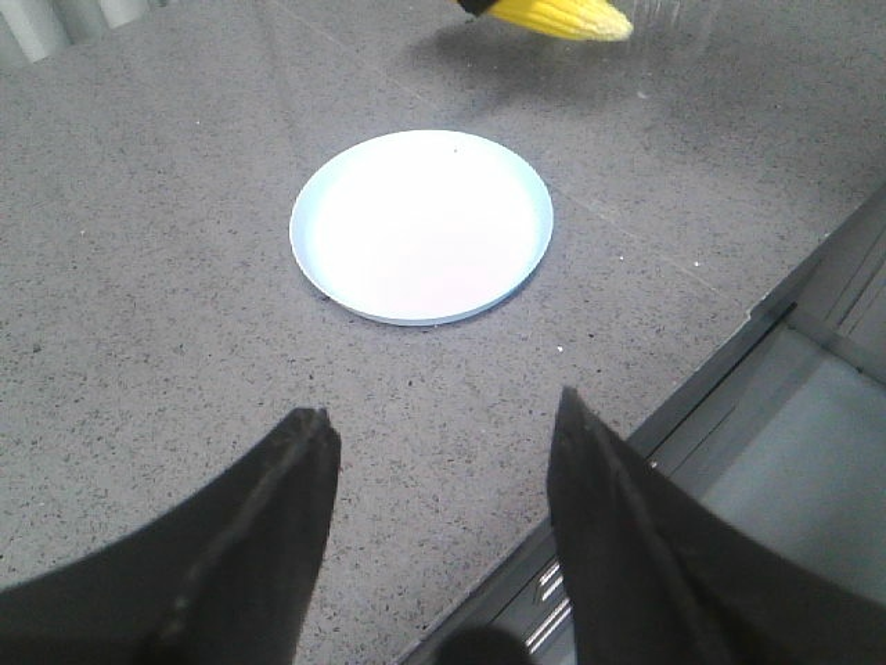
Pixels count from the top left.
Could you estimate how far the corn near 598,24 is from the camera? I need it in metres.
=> 0.469 m
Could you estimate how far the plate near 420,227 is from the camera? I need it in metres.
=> 0.490 m
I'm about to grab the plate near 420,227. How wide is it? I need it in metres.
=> 0.181 m
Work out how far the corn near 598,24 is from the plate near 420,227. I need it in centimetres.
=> 18.5 cm
